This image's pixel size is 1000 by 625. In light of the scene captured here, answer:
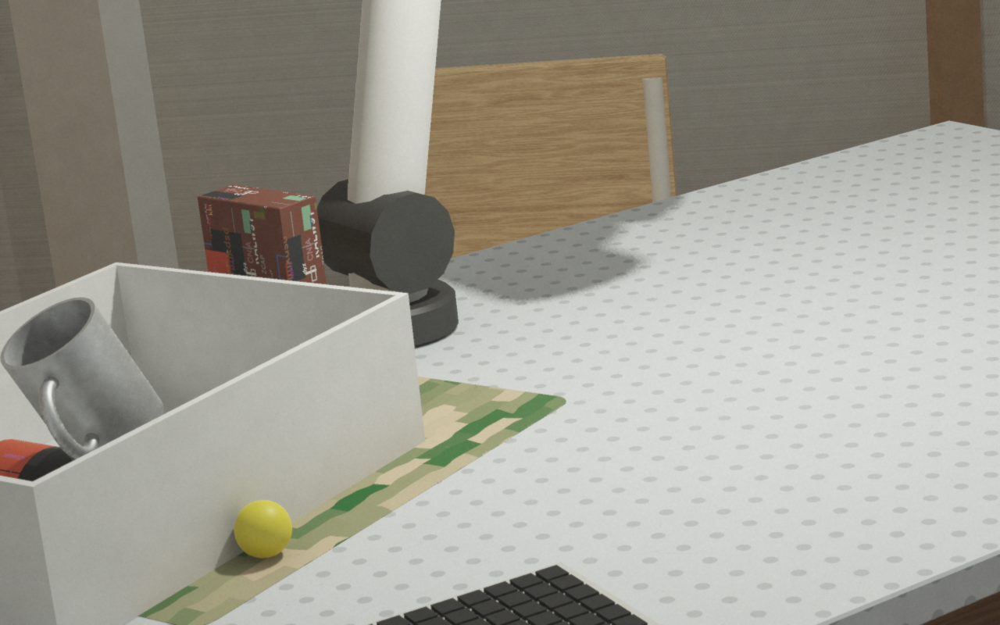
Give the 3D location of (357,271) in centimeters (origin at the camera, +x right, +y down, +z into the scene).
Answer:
(-12.4, -3.6, 196.9)

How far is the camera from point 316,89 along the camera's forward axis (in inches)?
192.37

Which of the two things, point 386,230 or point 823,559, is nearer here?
point 823,559

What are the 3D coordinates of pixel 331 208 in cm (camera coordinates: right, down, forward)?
(-14.7, -9.1, 198.7)

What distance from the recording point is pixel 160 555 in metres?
1.511

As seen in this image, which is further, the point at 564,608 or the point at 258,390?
the point at 258,390

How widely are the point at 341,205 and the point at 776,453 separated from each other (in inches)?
19.92

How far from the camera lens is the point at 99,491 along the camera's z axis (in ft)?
4.778

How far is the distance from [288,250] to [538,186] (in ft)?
4.940

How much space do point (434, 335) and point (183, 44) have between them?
10.018 ft

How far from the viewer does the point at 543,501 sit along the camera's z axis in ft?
5.305

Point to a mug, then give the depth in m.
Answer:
[79,376], 1.509 m

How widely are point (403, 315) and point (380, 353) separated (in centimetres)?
3.8

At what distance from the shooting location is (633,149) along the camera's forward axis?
127.87 inches

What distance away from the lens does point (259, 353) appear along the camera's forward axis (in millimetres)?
1814

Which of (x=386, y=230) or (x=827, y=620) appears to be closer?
(x=827, y=620)

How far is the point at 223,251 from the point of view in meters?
1.855

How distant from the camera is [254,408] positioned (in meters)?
1.578
